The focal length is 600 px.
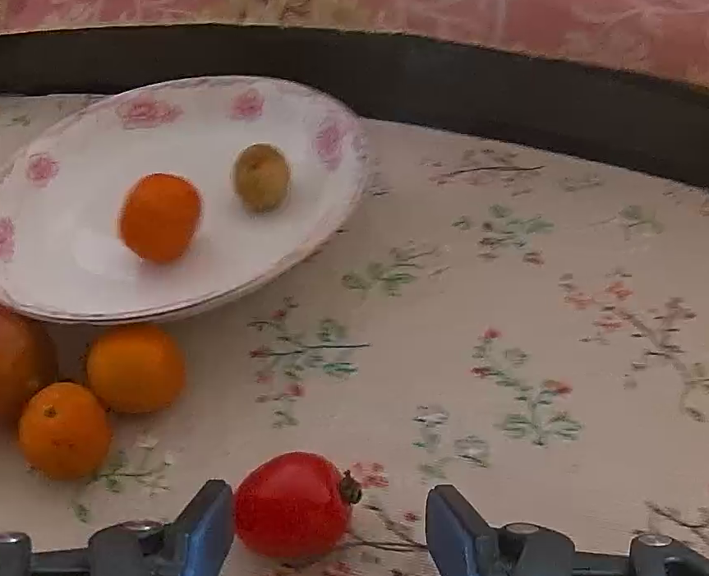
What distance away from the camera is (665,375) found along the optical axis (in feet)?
0.68

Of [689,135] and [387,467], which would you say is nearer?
[387,467]

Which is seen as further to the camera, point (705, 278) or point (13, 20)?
point (13, 20)

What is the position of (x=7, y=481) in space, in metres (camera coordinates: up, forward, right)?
(-0.065, 0.182, -0.121)

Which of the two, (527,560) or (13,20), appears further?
(13,20)

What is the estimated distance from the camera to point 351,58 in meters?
0.32

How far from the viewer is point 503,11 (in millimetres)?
277

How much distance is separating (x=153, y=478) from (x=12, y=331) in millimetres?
71

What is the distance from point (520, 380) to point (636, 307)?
66mm

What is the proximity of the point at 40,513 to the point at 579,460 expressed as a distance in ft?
0.59

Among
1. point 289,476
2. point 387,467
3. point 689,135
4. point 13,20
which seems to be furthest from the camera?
point 13,20

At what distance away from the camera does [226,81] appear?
0.32 metres

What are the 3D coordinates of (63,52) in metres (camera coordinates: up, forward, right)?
(0.168, 0.368, -0.197)

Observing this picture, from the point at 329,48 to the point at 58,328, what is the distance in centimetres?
20.3

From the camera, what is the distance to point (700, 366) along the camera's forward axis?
0.691 feet

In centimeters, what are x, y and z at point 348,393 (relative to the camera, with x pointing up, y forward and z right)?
(-3.6, 20.9, -0.2)

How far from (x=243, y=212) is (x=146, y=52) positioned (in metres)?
0.17

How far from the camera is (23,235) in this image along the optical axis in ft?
0.83

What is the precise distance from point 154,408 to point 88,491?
37 mm

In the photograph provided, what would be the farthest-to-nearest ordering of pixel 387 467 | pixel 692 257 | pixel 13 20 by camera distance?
pixel 13 20 → pixel 692 257 → pixel 387 467

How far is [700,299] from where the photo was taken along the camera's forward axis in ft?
0.77

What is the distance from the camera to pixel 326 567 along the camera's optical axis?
0.16 meters

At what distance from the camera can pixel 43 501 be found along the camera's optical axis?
177 millimetres
